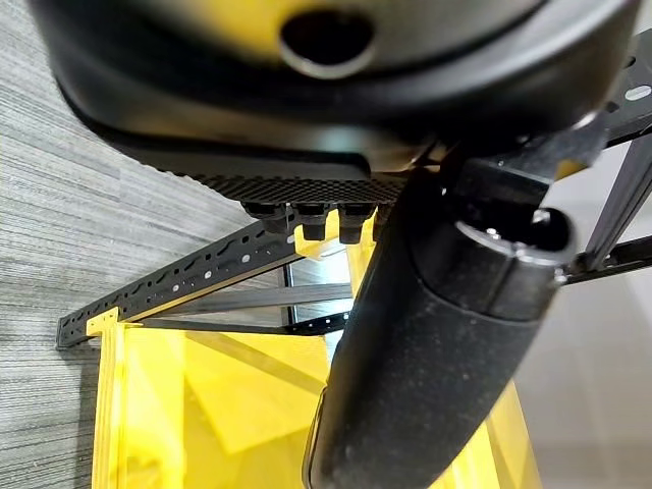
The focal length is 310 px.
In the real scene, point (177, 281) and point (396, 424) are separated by 34 cm, point to point.
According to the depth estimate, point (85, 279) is 53 cm from the camera.
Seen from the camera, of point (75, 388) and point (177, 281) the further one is point (75, 388).
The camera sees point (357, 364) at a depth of 7 cm.
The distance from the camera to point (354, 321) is 8 cm.
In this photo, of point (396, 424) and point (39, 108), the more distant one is point (39, 108).
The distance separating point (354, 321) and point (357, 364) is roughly 1 cm.
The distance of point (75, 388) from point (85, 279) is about 18 cm.
